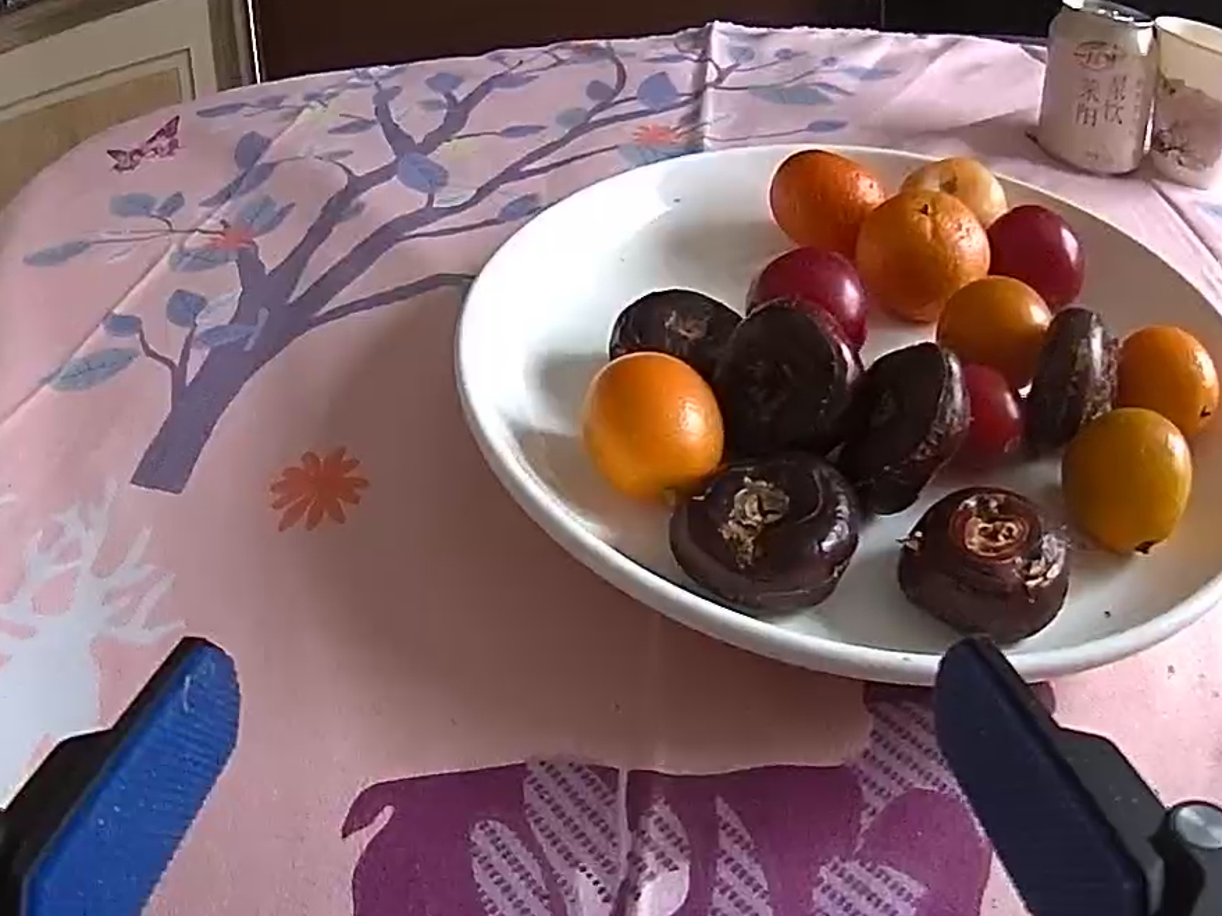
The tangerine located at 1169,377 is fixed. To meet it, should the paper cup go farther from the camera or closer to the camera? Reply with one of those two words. Closer
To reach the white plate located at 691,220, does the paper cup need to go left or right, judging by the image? Left
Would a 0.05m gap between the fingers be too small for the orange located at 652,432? Nope
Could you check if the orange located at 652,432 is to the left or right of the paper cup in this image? Left
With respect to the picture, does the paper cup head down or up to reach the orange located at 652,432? Down
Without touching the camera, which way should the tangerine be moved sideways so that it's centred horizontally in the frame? Left
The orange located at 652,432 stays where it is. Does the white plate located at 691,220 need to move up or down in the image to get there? Down
